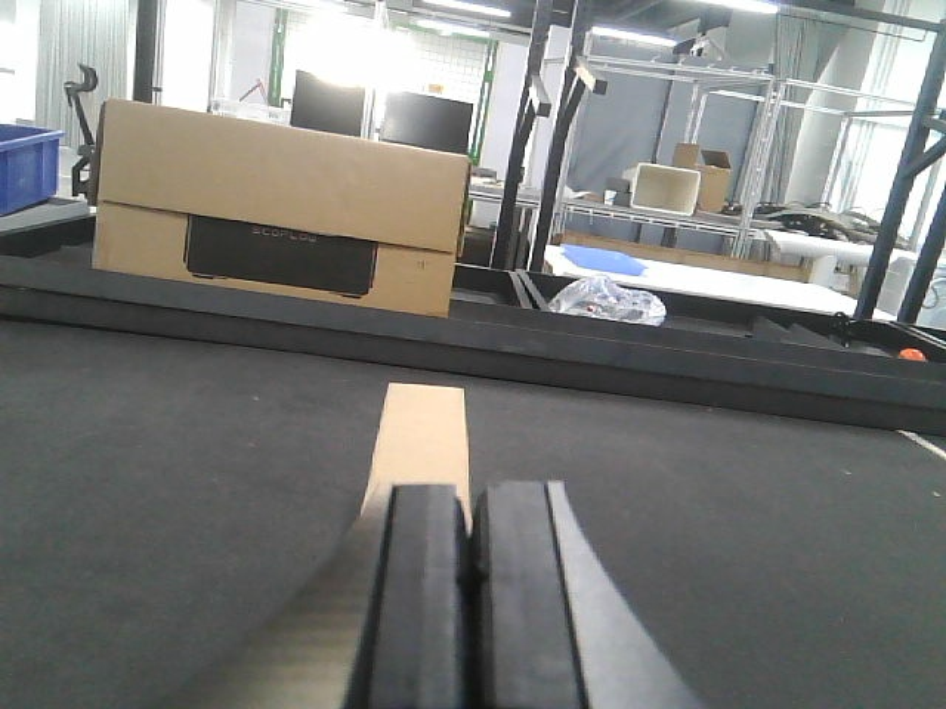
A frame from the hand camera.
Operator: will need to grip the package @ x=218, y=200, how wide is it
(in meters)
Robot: 0.22
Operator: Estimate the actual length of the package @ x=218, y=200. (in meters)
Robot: 0.47
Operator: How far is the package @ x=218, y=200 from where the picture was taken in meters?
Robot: 0.96
